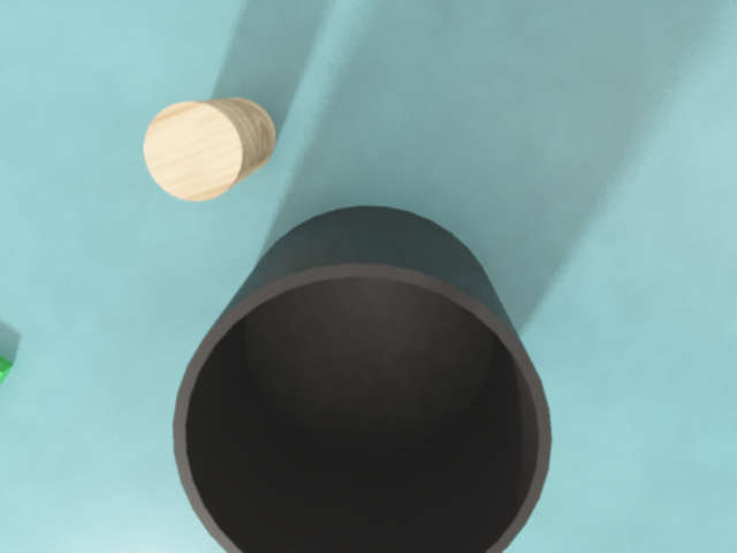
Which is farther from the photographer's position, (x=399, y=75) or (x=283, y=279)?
(x=399, y=75)

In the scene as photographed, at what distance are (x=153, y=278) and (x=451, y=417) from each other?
4.38 inches

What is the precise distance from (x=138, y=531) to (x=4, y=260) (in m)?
0.11

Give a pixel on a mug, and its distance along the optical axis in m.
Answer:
[363,399], 0.240 m

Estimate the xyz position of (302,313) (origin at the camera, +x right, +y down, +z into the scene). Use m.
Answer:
(-0.022, 0.012, 0.232)

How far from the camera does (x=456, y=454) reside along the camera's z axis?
0.22 meters

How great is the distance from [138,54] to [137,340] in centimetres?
9.4

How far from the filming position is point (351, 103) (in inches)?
8.58

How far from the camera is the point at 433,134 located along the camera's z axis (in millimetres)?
220

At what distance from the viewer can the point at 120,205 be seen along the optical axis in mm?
228

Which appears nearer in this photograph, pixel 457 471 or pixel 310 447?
pixel 457 471

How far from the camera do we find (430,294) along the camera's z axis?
229 millimetres

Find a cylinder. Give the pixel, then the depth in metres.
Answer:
[207,145], 0.169 metres

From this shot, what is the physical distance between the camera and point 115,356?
0.24 meters

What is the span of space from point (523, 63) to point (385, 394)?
0.12m

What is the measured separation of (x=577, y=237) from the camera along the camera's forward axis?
227 mm

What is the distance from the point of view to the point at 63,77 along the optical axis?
0.22 m

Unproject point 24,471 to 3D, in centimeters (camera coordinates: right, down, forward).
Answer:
(-12.5, 7.1, 25.5)
